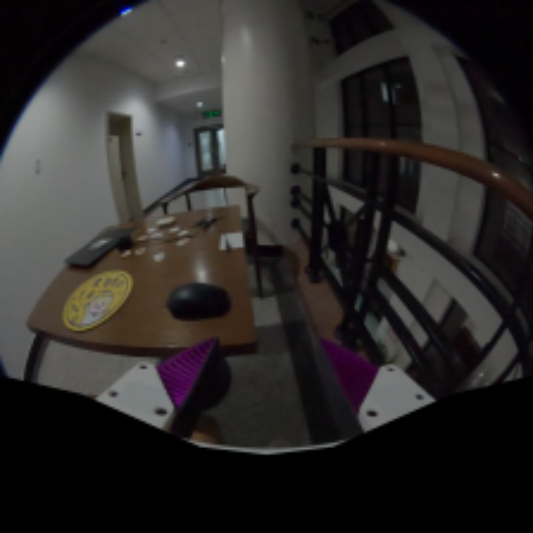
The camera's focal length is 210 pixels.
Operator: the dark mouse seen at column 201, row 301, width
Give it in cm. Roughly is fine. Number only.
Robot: 6
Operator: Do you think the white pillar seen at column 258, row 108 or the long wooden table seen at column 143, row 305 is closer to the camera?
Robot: long wooden table
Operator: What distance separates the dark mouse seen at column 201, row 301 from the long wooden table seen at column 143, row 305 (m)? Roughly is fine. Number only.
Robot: 0.13
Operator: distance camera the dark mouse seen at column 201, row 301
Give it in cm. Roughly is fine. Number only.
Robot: 32
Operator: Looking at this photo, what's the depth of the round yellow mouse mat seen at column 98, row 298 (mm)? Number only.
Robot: 352
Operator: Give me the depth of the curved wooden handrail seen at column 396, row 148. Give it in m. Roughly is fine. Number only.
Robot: 0.36
